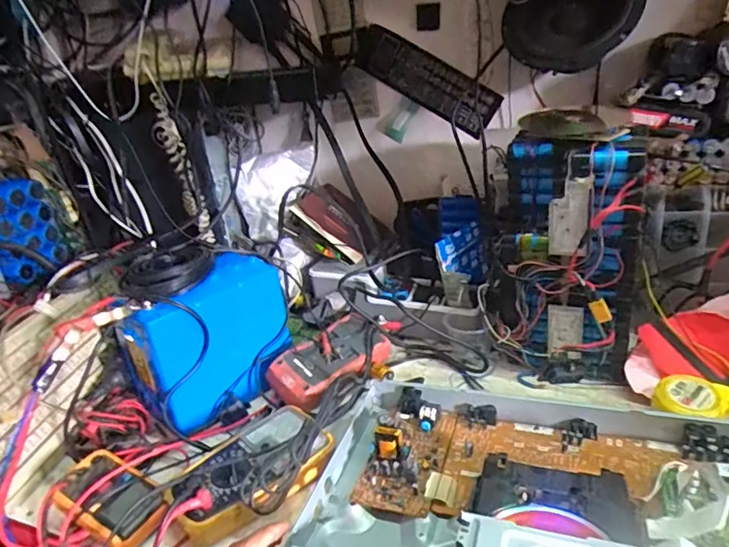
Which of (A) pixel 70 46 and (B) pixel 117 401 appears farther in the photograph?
(A) pixel 70 46

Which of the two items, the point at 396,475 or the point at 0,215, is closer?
the point at 396,475

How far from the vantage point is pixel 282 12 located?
76.6cm

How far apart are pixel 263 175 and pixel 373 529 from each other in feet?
1.913

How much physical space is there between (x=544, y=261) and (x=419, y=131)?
33.2cm

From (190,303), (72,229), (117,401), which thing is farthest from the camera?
(72,229)

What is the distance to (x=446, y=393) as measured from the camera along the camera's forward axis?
588 millimetres

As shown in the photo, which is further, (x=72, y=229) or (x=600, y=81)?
(x=72, y=229)

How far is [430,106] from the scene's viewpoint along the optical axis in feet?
2.600

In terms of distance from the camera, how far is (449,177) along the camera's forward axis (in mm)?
806

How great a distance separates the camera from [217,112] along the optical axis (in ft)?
2.541

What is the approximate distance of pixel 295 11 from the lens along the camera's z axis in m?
0.777

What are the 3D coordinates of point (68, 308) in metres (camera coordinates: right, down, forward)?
(-0.388, 0.046, 0.673)

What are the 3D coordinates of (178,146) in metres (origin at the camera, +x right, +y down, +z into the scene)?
(-0.270, -0.185, 0.747)

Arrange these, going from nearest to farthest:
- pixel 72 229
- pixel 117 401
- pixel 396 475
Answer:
pixel 396 475 < pixel 117 401 < pixel 72 229

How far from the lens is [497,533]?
0.406 m

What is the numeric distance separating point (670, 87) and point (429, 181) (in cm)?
34.3

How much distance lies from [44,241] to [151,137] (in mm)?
247

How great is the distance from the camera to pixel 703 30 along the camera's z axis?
622 mm

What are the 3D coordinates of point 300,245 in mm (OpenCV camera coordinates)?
(-104, -47, 840)

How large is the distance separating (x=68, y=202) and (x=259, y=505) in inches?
25.32

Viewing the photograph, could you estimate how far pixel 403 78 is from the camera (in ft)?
2.599

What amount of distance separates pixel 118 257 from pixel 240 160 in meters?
0.253
